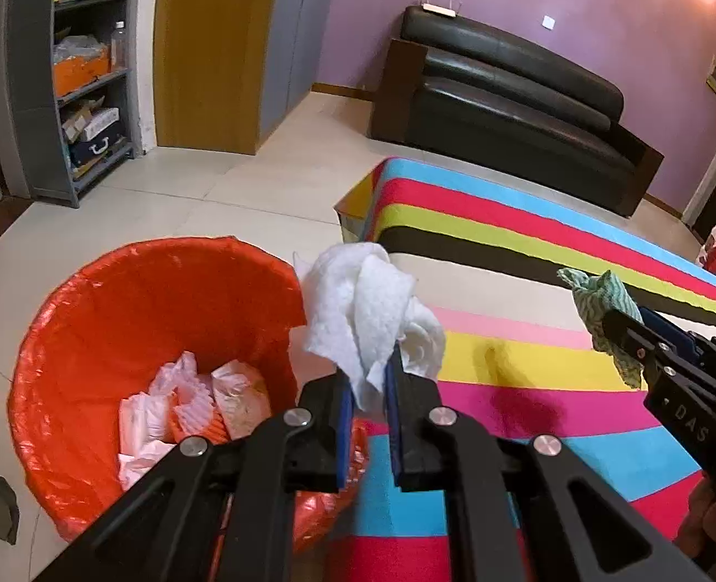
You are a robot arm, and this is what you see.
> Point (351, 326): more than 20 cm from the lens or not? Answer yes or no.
no
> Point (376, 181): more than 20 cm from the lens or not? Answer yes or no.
yes
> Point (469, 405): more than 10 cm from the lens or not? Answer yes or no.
yes
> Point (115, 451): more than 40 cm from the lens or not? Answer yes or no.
no
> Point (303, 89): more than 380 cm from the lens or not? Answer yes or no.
no
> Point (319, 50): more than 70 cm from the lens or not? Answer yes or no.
yes
